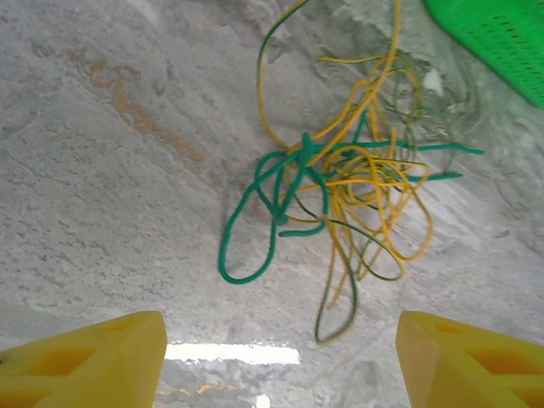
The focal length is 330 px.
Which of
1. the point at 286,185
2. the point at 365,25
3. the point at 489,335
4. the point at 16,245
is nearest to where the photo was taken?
the point at 489,335

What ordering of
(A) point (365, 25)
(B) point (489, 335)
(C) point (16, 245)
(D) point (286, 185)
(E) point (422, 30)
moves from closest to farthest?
(B) point (489, 335) → (C) point (16, 245) → (D) point (286, 185) → (A) point (365, 25) → (E) point (422, 30)

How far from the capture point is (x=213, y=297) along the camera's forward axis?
0.17 meters

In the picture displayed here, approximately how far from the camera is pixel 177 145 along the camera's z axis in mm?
163

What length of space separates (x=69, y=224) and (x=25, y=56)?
0.07 metres

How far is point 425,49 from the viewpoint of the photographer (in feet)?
0.79

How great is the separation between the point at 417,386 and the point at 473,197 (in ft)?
0.76

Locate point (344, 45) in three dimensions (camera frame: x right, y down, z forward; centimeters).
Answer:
(4.3, -9.9, 20.7)

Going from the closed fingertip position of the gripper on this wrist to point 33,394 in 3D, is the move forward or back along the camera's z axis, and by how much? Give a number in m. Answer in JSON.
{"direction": "back", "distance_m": 0.034}

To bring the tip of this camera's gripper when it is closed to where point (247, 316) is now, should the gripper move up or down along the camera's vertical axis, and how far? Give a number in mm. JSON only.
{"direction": "down", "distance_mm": 26}

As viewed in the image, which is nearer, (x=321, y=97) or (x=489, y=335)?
(x=489, y=335)

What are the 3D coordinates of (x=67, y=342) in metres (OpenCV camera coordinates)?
(-0.046, 0.030, 0.072)

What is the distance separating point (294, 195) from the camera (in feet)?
0.63

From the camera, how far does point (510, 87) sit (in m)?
0.29

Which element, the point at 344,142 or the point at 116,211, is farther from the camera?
the point at 344,142

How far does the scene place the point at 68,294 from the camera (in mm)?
143

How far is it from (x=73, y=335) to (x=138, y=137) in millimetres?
102

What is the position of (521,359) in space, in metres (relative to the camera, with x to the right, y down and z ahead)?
(0.050, 0.031, 0.067)

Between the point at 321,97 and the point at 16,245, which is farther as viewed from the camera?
the point at 321,97

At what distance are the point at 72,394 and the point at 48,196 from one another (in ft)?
0.36

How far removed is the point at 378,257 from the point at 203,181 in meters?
0.13

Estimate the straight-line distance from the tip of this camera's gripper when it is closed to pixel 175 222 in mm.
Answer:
91

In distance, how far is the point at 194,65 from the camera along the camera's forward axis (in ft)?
0.54

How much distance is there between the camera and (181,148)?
16.4 centimetres

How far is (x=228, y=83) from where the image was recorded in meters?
0.17

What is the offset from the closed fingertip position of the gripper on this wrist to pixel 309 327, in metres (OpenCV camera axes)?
(0.019, 0.039, 0.107)

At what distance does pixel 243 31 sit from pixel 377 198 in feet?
0.40
